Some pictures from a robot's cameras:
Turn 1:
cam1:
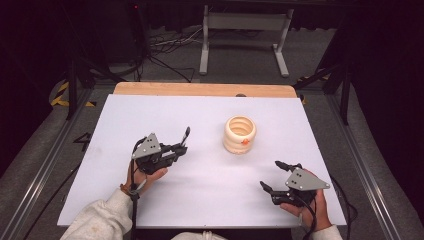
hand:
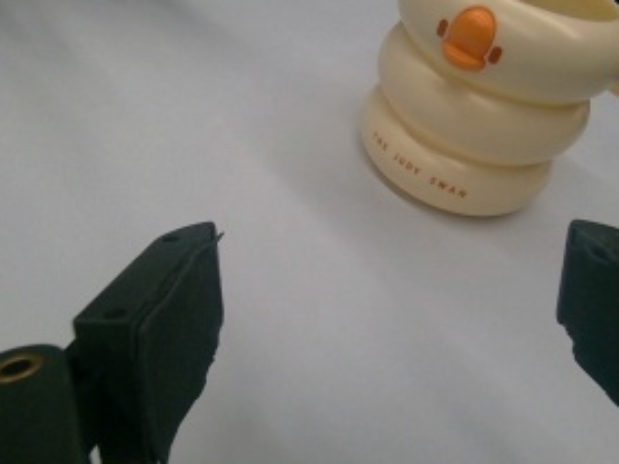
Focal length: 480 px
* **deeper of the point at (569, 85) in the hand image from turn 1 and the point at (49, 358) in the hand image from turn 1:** the point at (569, 85) in the hand image from turn 1
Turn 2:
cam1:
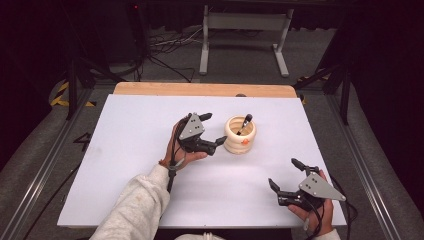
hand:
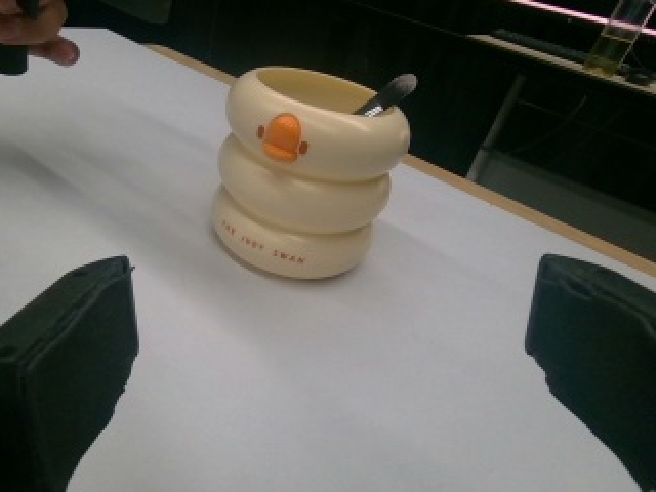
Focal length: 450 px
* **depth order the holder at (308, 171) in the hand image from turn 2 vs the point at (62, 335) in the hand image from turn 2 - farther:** the holder at (308, 171) in the hand image from turn 2
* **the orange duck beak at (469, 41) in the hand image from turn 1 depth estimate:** 167 millimetres
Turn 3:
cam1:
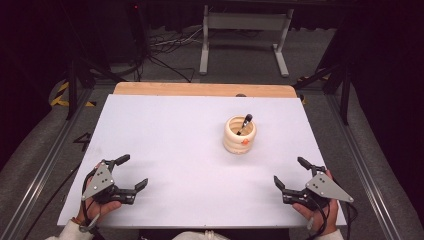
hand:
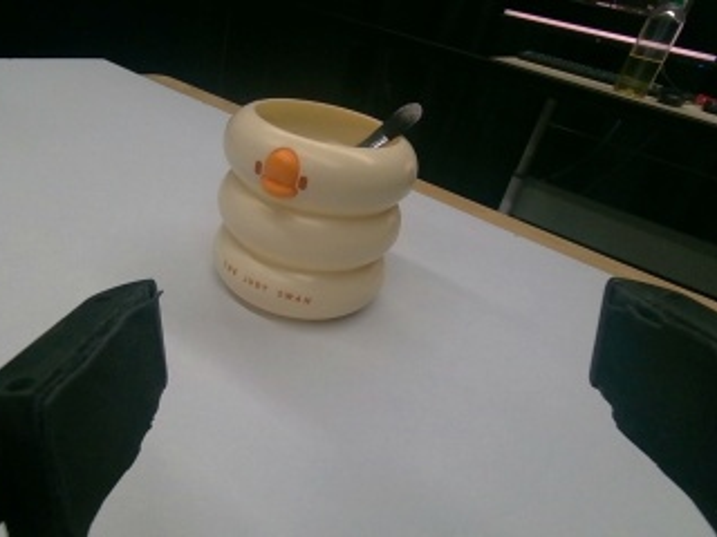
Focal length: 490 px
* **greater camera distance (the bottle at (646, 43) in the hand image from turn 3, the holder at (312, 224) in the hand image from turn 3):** the bottle
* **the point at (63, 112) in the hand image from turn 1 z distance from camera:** 229 millimetres
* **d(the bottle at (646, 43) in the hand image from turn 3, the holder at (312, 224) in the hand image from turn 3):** 1282 millimetres
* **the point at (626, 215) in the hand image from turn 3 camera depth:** 1652 millimetres
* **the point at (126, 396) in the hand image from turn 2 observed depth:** 169 millimetres
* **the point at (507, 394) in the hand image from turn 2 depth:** 233 millimetres
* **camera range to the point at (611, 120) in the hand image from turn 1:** 345 millimetres
